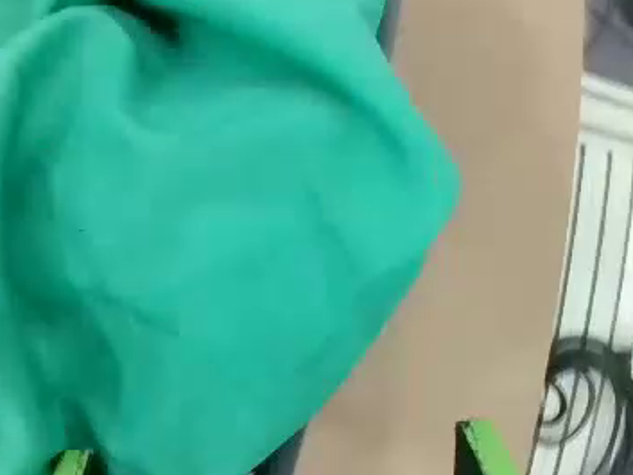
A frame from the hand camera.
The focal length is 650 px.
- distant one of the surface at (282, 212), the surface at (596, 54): the surface at (596, 54)
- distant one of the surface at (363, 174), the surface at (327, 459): the surface at (327, 459)
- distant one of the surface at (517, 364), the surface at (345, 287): the surface at (517, 364)
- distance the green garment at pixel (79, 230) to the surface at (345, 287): 6.1 centimeters
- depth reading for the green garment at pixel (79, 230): 13.9 centimeters
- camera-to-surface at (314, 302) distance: 14.4 centimeters
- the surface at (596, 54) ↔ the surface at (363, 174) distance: 142.3 centimeters
